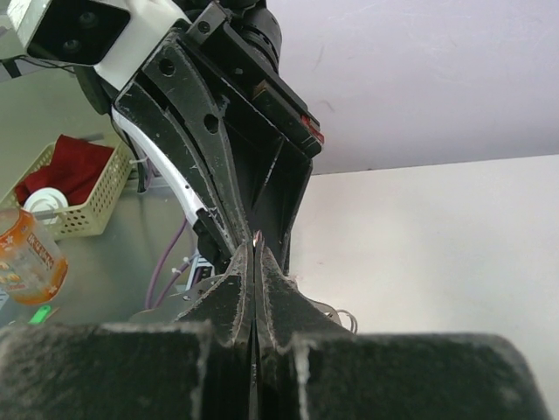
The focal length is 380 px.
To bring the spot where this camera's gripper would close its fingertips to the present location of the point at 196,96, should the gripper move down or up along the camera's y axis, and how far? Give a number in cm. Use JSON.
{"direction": "up", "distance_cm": 6.9}

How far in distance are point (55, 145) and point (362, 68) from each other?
68.4cm

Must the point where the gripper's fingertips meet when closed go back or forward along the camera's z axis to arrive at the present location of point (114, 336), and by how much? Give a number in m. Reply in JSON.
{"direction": "back", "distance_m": 0.117}

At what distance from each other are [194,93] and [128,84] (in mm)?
34

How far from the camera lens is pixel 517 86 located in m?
0.70

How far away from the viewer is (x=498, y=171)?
0.71 metres

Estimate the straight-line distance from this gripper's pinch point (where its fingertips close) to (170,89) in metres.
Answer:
0.09

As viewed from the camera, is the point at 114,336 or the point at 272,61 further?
the point at 272,61

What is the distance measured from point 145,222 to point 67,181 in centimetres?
22.1

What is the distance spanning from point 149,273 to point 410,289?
41.7 cm

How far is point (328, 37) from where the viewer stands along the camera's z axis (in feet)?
2.16

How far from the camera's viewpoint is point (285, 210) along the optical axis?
200mm

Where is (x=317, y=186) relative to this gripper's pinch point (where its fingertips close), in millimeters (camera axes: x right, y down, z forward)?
(84, -62, 599)

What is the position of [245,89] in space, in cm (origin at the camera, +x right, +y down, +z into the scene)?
(-1.8, -6.2, 19.3)

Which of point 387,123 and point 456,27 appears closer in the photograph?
point 456,27

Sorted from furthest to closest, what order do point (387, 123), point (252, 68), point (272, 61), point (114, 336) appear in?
point (387, 123), point (272, 61), point (252, 68), point (114, 336)

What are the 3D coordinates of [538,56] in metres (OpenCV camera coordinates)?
(0.442, -0.262, 0.664)

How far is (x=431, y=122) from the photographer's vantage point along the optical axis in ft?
2.47

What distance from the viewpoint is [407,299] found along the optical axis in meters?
0.53

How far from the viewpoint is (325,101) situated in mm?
736

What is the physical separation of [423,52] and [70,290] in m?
0.74

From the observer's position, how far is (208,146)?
0.580 ft

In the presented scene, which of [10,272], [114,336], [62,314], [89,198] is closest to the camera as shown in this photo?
[114,336]

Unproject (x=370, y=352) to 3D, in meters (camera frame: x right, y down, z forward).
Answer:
(0.008, 0.012, 0.032)

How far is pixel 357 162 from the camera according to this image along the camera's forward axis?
2.705ft

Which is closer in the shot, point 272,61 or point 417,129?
point 272,61

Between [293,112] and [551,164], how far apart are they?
689 millimetres
